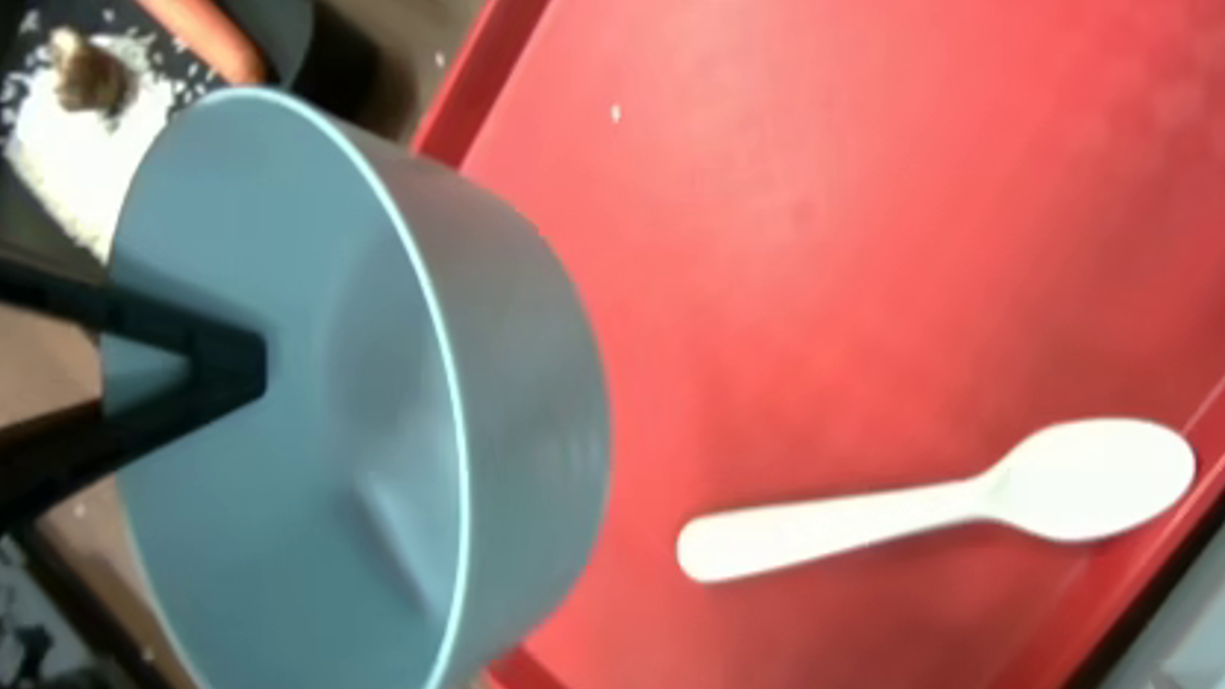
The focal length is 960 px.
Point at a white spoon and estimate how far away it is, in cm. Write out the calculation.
Position in the image: (1096, 475)
Edge pixels: (681, 538), (1194, 465)
Size in the image = sqrt((1194 - 681)^2 + (538 - 465)^2) = 518 px
Actual size: about 15.6 cm
Distance from the camera = focal length * actual size / size in the image = 960 * 15.6 / 518 = 28.9 cm
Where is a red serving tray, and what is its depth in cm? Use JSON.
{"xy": [979, 172], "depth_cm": 29.3}
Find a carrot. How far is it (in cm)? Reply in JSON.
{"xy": [213, 27], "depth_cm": 41.8}
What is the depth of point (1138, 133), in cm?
27.4
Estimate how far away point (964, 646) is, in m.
0.291
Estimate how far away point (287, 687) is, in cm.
19.5
